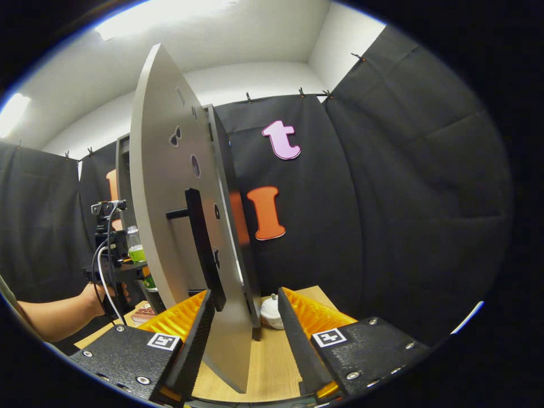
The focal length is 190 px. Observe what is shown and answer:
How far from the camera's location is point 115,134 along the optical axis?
42.07 inches

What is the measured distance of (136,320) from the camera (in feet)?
1.53

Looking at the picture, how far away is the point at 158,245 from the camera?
14.1 cm

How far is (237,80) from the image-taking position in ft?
4.16

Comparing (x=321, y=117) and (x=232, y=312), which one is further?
(x=321, y=117)

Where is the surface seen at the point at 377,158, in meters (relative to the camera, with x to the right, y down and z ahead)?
(0.628, -0.296, 0.911)

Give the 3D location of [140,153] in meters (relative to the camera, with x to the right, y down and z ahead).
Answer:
(-0.125, -0.058, 0.137)

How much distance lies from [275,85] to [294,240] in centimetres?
143.7

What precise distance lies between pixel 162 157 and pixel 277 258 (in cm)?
88.1

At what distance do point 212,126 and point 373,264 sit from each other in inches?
46.13

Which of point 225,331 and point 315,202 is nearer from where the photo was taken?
point 225,331

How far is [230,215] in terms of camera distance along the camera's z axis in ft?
1.55

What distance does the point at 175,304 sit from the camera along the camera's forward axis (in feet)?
0.43

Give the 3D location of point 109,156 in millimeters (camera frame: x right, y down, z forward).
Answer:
(-1144, -415, 867)

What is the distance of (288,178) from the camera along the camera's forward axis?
39.93 inches

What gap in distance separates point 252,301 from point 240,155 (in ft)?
2.79

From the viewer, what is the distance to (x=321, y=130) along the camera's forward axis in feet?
3.63

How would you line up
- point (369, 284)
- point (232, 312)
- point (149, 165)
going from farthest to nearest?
1. point (369, 284)
2. point (232, 312)
3. point (149, 165)

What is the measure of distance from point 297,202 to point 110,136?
175.2 cm

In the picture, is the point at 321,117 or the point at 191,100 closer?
the point at 191,100

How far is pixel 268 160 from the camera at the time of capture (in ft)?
3.33

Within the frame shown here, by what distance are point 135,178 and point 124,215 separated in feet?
1.55

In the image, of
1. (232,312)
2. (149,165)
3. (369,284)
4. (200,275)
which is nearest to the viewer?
(149,165)
